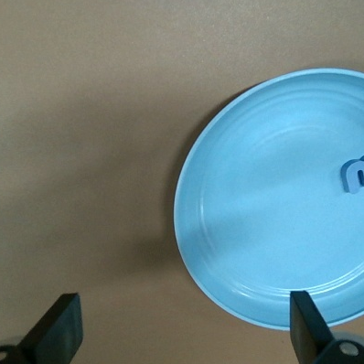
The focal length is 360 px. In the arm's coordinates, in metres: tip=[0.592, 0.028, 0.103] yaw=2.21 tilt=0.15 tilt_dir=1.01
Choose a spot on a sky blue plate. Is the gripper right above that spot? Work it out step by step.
Sky blue plate: at (279, 248)
Where the gripper would land: (185, 222)
Gap right in the picture ≈ 0.073 m
Gap up in the picture ≈ -0.032 m
Picture right, in the arm's axes = (cos(yaw), sin(yaw)) = (cos(2.21), sin(2.21)) = (-0.597, 0.803)
Picture up, in the arm's axes = (-sin(yaw), cos(yaw)) = (-0.803, -0.597)
Move = gap right * picture right + gap up * picture up = 0.073 * (-0.597, 0.803) + (-0.032) * (-0.803, -0.597) = (-0.018, 0.078) m
New position = tip + move = (0.592, 0.028) + (-0.018, 0.078) = (0.574, 0.106) m
Distance to move = sqrt((-0.018)^2 + 0.078^2) = 0.080 m
Lined up (within 0.02 m)? 0.080 >= 0.02, so no
